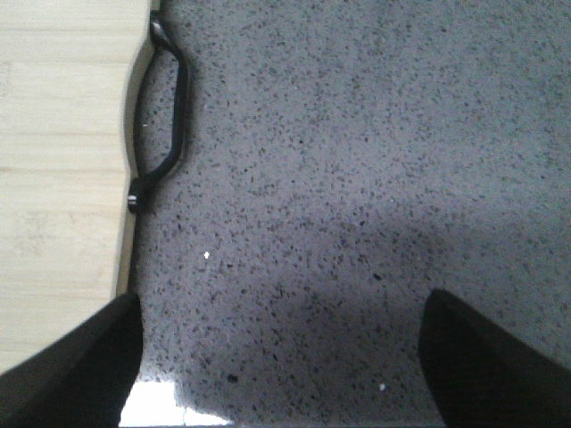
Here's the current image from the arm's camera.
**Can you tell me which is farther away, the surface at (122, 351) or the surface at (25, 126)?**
the surface at (25, 126)

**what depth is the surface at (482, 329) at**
9.3 cm

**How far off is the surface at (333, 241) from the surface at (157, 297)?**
8.8 cm

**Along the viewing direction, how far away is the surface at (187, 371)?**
19.8 cm

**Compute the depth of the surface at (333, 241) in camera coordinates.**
21.7 cm

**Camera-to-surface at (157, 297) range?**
20.7 cm

